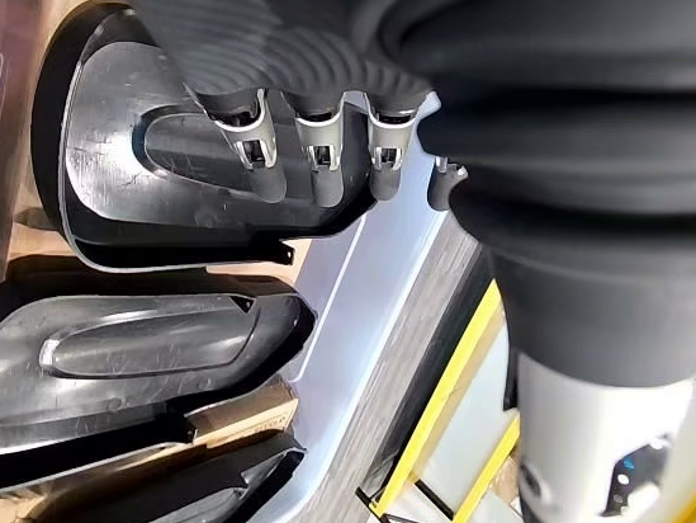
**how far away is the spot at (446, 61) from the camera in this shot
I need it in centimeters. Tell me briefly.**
In this image, the depth of the spot at (446, 61) is roughly 5.5 cm.

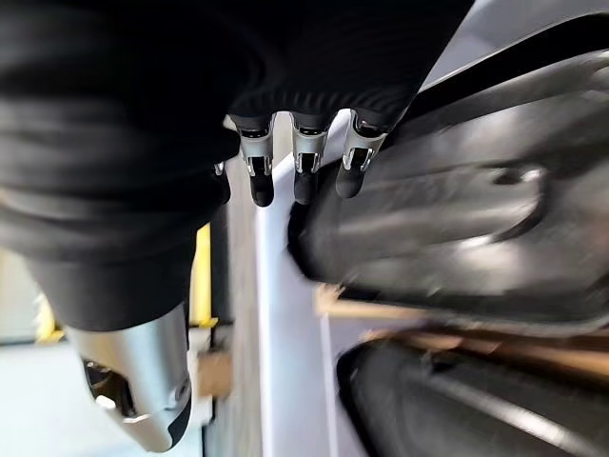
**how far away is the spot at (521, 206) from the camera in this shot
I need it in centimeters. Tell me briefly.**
In this image, the depth of the spot at (521, 206) is roughly 16.4 cm.

